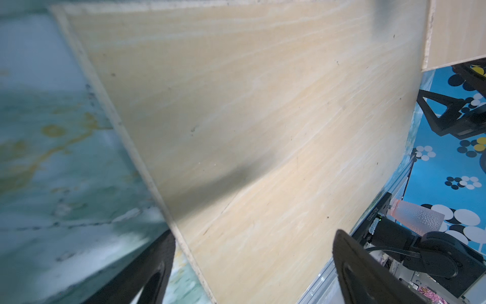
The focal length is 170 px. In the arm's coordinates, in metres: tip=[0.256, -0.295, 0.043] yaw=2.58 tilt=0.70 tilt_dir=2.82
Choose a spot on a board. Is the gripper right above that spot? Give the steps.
Board: at (263, 131)
Going straight down, the gripper lands at: (227, 214)
Gap right in the image ≈ 0.027 m
Gap up in the image ≈ 0.050 m
Image right, in the arm's axes = (cos(yaw), sin(yaw)) = (cos(2.58), sin(2.58)) = (-0.846, 0.533)
Image up, in the arm's axes = (-sin(yaw), cos(yaw)) = (-0.533, -0.846)
Move = gap right × image right + gap up × image up = 0.027 × (-0.846, 0.533) + 0.050 × (-0.533, -0.846) = (-0.049, -0.028) m
Target = tip + move = (0.256, -0.295) + (-0.049, -0.028) = (0.207, -0.323) m
Length of the move = √((-0.049)² + (-0.028)²) = 0.056 m
Lined up (within 0.02 m)? 0.056 ≥ 0.02, so no
